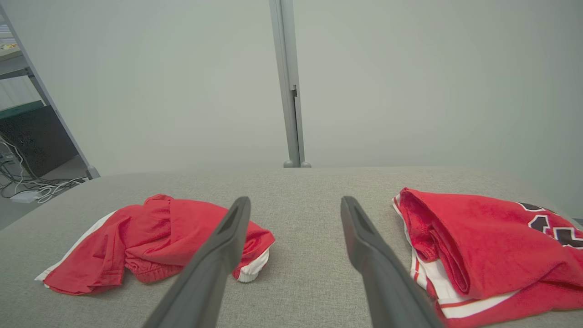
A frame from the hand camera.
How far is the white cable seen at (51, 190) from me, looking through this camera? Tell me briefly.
Depth: 57.3 in.
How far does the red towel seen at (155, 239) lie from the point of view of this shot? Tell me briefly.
The depth is 11.6 in.
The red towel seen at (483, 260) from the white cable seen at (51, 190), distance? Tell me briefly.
It comes to 86.4 in.
